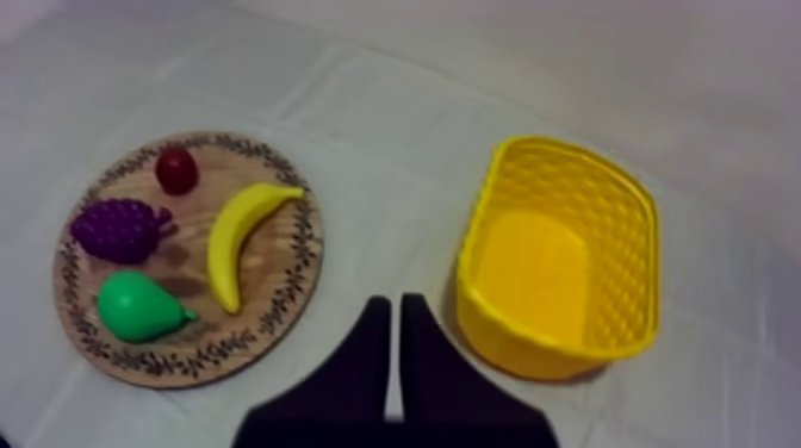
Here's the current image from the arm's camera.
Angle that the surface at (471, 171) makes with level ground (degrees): 0
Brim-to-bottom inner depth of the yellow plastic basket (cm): 11
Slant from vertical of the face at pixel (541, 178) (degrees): 8
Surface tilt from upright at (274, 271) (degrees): 79
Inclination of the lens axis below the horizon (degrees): 56
